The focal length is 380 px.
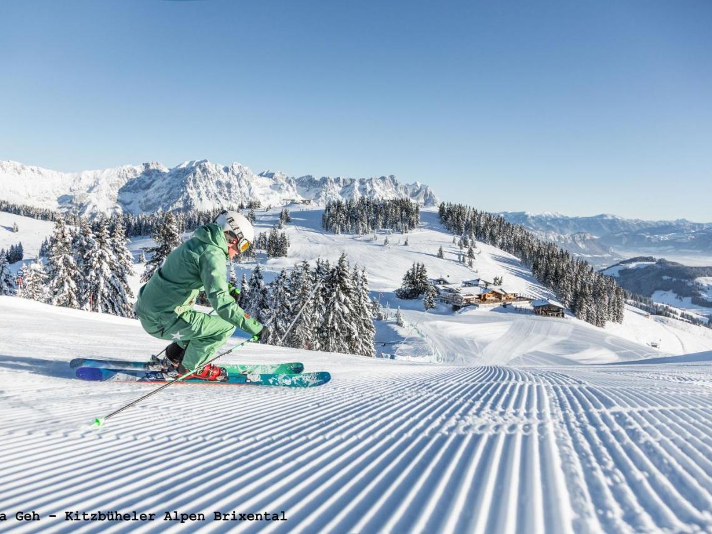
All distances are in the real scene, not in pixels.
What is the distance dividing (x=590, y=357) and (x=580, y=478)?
151 feet

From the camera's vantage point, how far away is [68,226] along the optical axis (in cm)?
3281

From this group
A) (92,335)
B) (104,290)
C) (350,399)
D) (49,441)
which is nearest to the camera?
(49,441)

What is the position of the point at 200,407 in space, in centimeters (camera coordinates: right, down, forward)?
(-186, 169, 441)

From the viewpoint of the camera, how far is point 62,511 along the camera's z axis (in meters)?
2.06

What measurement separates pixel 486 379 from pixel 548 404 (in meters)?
3.61

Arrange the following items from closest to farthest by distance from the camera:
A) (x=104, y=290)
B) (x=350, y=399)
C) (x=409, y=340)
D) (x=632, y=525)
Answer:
(x=632, y=525) < (x=350, y=399) < (x=104, y=290) < (x=409, y=340)

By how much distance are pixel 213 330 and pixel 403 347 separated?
38.8m

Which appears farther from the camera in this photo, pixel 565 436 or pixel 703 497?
pixel 565 436

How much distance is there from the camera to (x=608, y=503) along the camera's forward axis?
2.24m

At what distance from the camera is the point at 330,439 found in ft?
11.1

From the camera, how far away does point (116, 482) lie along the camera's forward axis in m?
2.36

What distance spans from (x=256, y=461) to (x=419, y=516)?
133 cm

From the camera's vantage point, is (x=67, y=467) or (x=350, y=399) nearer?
(x=67, y=467)

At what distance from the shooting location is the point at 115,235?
33184mm

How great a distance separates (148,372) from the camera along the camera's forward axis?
5836 millimetres

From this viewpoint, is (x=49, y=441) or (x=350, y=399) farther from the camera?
(x=350, y=399)

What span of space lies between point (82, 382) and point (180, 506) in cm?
427

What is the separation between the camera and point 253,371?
22.8ft

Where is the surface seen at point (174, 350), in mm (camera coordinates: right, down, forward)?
(-2857, 1315, 5763)

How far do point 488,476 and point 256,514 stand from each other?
1.55 m

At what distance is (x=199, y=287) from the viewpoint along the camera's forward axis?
495 centimetres

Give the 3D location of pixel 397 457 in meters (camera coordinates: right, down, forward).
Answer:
(0.32, 1.50, 2.96)
